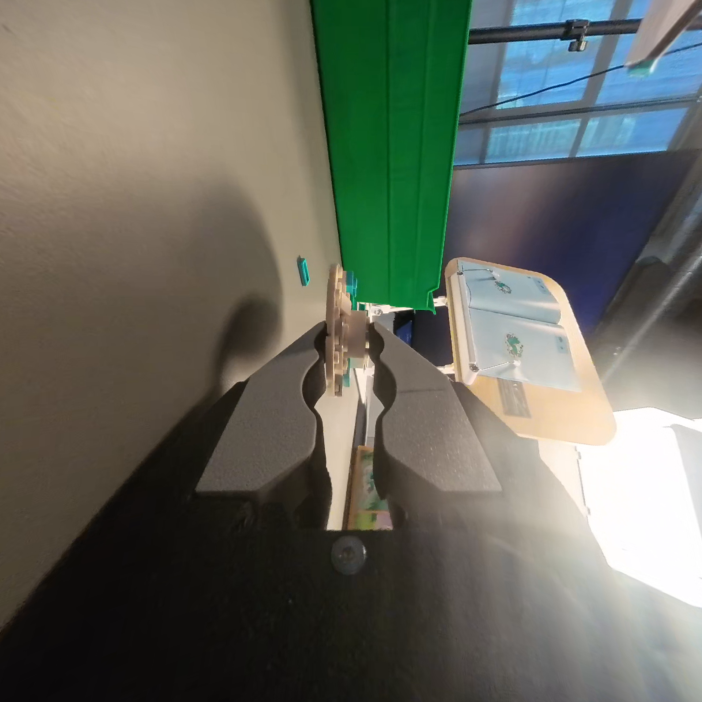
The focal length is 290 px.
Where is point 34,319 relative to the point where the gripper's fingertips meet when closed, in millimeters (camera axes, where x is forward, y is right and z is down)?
(-102, -55, 8)

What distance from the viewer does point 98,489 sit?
6.3 cm

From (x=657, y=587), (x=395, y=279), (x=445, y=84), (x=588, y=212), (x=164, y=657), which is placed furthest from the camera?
(x=588, y=212)

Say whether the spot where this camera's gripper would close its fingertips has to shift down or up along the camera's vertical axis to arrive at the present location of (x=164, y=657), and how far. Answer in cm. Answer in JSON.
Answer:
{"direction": "down", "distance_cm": 5.5}

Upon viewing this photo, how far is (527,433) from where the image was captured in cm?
39.1

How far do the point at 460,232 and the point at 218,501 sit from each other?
1.507 m

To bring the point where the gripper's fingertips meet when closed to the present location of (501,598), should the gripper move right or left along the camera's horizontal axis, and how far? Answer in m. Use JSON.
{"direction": "right", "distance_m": 0.023}

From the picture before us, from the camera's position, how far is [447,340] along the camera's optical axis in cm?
177.5

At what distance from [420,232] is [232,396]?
0.807 feet

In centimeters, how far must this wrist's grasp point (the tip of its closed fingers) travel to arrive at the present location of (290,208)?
7.7

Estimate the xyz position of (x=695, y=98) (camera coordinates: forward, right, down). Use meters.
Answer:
(1.996, 2.333, -1.714)

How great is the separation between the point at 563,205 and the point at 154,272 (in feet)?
5.241

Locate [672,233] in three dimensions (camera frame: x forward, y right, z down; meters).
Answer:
(2.082, 2.270, -0.828)

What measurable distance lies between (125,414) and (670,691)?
253.5 cm

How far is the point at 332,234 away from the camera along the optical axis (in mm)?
275

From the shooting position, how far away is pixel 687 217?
6.443ft

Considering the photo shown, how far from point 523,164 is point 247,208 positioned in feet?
4.678

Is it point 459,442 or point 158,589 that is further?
point 459,442

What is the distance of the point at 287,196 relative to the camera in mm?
164

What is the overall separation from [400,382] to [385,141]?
22.9cm

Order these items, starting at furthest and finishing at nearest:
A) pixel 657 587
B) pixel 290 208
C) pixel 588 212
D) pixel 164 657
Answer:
pixel 588 212 → pixel 657 587 → pixel 290 208 → pixel 164 657

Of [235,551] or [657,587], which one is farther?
[657,587]

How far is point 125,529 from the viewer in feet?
0.189

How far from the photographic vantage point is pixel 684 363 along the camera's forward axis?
2.418 m

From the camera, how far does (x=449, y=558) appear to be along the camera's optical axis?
0.163ft

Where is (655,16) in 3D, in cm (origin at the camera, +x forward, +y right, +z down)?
(10.0, 10.4, -11.4)

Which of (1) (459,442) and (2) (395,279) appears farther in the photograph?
(2) (395,279)
